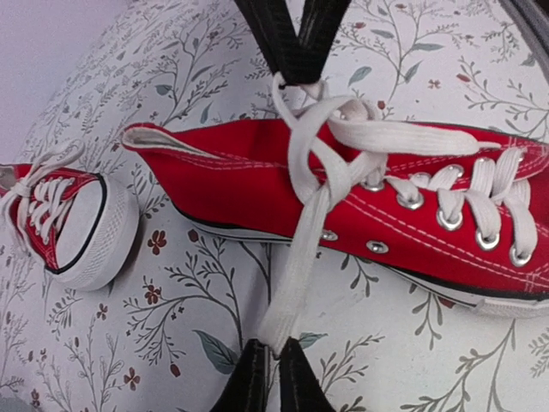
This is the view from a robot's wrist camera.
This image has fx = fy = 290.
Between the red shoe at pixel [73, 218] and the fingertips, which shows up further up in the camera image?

The red shoe at pixel [73, 218].

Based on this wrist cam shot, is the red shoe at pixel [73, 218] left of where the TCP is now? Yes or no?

yes

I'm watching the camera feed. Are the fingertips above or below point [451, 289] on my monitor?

Below.

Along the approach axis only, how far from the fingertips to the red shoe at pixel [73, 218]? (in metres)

0.076 metres.

